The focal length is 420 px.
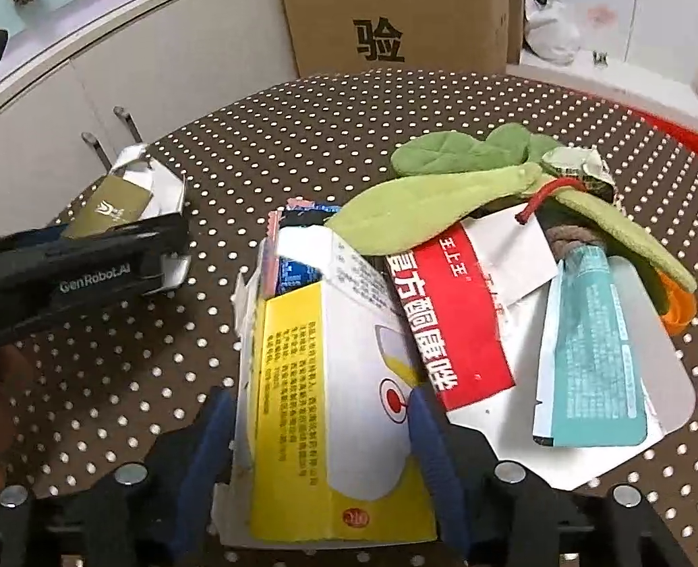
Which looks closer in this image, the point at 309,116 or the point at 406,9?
the point at 309,116

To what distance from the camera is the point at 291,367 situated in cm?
10.6

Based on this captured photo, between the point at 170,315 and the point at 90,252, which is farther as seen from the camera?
the point at 170,315

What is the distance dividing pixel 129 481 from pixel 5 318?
0.062m

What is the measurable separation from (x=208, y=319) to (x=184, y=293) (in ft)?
0.073

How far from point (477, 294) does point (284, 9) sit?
0.907 m

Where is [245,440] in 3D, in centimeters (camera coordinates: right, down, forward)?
(-2.7, 4.1, 10.1)

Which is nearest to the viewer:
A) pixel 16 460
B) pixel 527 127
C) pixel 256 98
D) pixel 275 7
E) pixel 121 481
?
pixel 121 481

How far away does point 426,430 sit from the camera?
96 millimetres

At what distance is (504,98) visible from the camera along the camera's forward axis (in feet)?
0.859

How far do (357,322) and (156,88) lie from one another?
671 mm

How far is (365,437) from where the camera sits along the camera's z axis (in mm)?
100

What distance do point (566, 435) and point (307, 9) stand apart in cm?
92.6

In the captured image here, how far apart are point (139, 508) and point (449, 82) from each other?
0.317 metres

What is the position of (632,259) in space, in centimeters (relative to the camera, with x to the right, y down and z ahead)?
(9.4, -0.8, 11.5)

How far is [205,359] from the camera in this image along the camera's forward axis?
15.9cm

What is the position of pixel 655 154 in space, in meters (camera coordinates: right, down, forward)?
(0.205, -0.086, 0.211)

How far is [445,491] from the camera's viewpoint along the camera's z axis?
77mm

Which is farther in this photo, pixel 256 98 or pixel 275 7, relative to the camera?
pixel 275 7

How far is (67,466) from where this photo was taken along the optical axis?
0.430ft

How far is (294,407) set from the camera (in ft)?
0.326

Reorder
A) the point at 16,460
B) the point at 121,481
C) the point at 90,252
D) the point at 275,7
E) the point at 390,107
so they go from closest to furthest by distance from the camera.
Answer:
the point at 121,481 < the point at 90,252 < the point at 16,460 < the point at 390,107 < the point at 275,7

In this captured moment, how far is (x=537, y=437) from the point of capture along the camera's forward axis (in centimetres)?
8.7
